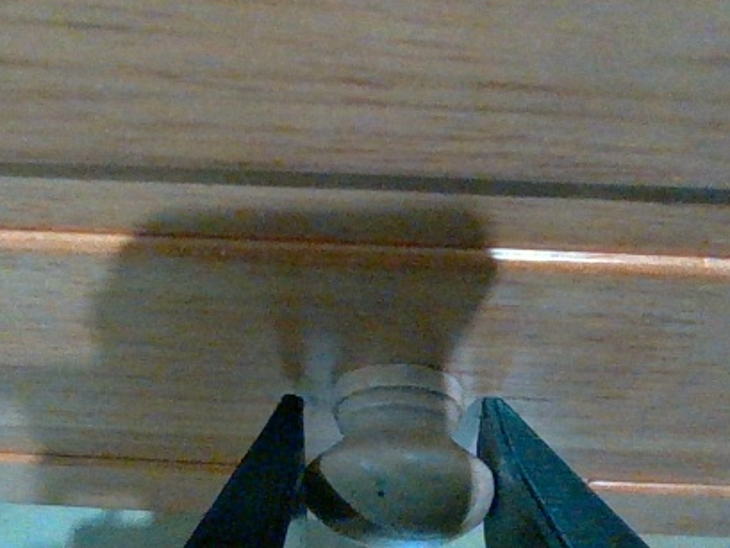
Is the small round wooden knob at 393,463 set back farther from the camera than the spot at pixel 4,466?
No
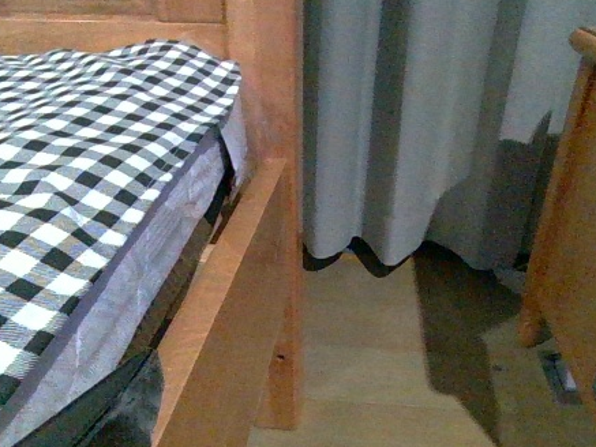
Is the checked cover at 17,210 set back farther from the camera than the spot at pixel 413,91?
No
